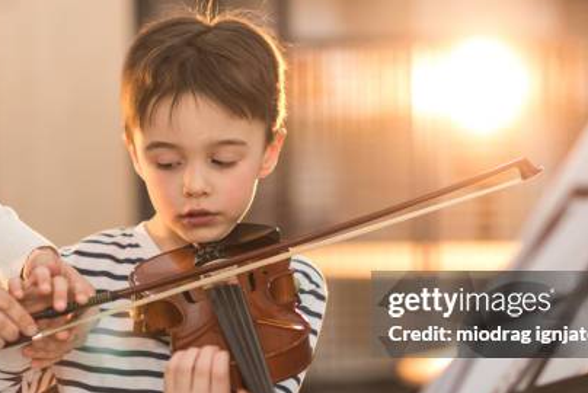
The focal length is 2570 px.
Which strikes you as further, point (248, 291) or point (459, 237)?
point (459, 237)

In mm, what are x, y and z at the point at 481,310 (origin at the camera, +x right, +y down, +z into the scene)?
(140, 86, 1923)

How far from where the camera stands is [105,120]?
460 centimetres

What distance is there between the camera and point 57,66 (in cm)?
457

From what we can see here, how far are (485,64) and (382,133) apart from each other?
235mm

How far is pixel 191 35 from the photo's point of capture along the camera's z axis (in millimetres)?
1593

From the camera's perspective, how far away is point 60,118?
4572mm

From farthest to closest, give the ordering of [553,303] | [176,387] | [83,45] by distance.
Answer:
[83,45] → [553,303] → [176,387]

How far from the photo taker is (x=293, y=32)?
5.23 m

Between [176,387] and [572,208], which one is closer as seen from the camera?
[176,387]

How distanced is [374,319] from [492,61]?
2909 millimetres

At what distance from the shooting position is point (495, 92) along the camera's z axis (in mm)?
4812

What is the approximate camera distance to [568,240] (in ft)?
6.87

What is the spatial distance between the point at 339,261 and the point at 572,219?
256cm

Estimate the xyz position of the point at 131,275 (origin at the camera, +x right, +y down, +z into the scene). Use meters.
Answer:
(-0.10, 0.05, 1.57)

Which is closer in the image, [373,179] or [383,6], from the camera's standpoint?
[373,179]

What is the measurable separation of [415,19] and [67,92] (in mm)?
1424

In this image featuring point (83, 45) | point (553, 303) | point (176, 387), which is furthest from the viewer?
point (83, 45)

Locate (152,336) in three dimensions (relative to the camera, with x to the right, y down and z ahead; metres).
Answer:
(-0.09, 0.09, 1.58)

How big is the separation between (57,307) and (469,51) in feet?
10.8

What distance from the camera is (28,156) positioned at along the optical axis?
456 cm

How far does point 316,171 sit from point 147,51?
3370 millimetres

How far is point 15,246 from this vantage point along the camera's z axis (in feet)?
5.26
